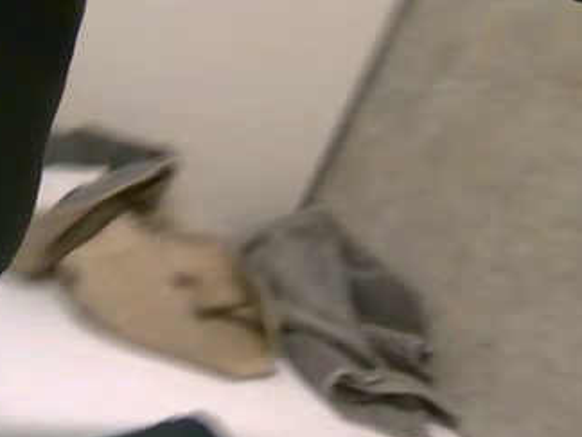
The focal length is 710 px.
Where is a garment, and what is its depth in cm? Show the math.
Location: (352, 322)
Edges: (260, 236), (447, 423)
Apparent size = sqrt((447 - 260)^2 + (423 - 236)^2) = 264 px
Actual size ≈ 30.1 cm
Depth = focal length * actual size / apparent size = 710 * 30.1 / 264 = 81.0 cm
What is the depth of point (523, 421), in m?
0.729
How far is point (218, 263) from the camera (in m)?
0.716
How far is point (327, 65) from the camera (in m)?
0.930
